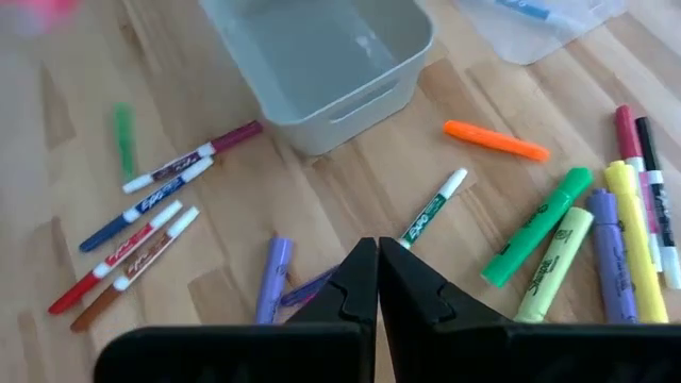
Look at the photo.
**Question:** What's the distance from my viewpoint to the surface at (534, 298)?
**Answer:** About 250 mm

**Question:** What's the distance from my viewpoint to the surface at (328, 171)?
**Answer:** About 308 mm

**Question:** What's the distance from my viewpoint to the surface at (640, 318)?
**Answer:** About 243 mm

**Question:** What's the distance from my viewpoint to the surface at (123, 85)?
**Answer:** About 357 mm

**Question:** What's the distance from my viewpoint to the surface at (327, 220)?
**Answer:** About 296 mm

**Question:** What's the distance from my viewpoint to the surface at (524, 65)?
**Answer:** About 318 mm

